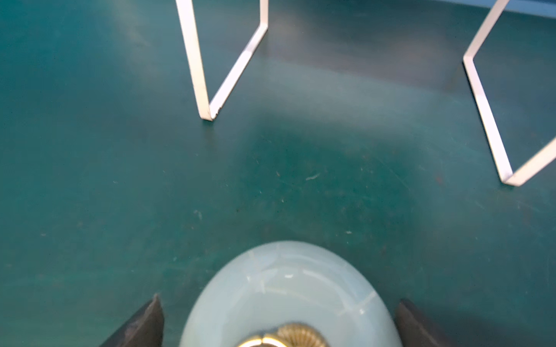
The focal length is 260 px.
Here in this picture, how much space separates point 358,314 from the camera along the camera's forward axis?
8.0 centimetres

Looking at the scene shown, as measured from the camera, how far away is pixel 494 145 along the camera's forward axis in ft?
0.883

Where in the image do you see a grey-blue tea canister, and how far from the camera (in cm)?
(287, 294), 8.3 cm

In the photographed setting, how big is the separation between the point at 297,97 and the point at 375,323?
0.259 meters

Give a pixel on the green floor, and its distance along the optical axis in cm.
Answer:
[64,194], 21.1 cm

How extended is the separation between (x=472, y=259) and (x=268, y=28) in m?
0.379

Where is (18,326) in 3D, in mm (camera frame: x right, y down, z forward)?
(-160, 89, 155)

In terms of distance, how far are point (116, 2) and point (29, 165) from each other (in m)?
0.346

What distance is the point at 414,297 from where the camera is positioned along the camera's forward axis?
0.181 m

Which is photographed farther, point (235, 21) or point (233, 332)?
point (235, 21)

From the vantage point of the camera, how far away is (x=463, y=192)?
0.238m

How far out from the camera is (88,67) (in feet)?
1.045

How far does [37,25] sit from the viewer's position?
1.226ft

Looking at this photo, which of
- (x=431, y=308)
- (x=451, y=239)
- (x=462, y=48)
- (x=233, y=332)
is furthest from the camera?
(x=462, y=48)

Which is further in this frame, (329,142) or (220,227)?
(329,142)

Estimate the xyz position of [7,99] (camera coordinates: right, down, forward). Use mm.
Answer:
(-295, -74, 274)

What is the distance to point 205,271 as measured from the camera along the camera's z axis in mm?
182

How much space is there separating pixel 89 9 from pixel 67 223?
0.387 metres

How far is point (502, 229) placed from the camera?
8.52 inches
